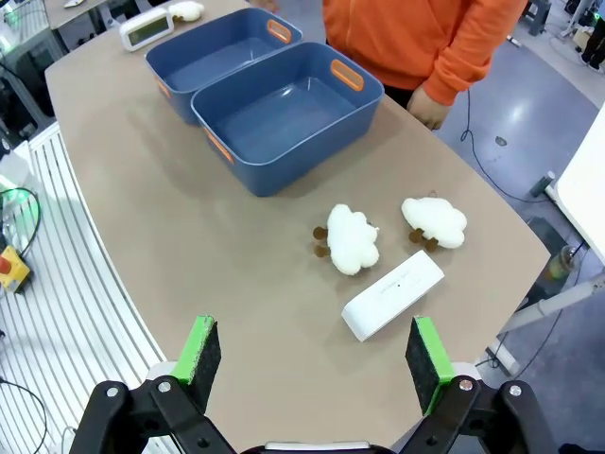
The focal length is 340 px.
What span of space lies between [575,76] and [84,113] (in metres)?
3.688

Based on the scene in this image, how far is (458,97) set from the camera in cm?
192.2

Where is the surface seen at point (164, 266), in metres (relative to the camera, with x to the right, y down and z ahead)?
(-0.208, 0.049, 0.485)

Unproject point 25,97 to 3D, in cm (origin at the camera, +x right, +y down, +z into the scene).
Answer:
(-156.4, -76.3, 136.2)

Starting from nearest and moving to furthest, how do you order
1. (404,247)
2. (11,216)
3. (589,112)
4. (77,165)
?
(404,247)
(77,165)
(11,216)
(589,112)

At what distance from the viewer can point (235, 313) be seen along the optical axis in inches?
18.05

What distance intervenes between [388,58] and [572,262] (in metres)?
0.887

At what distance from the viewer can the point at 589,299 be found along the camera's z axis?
4.504ft

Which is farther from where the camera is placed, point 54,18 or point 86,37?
point 86,37

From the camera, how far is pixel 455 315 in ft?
1.519

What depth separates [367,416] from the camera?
1.318 ft

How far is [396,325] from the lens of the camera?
1.496 feet

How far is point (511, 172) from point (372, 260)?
5.468 ft

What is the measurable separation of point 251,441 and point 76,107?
77.0 centimetres

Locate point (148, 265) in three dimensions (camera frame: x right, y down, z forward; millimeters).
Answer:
(-235, 48, 484)

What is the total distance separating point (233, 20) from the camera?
0.645 m

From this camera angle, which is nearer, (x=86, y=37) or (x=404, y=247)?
(x=404, y=247)

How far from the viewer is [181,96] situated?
517 mm

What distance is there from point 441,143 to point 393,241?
0.786 ft

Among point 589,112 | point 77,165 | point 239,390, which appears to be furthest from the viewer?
point 589,112

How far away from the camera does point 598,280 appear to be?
0.661m

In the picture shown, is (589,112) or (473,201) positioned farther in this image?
(589,112)

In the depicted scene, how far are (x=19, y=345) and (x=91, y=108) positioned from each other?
1.838 feet
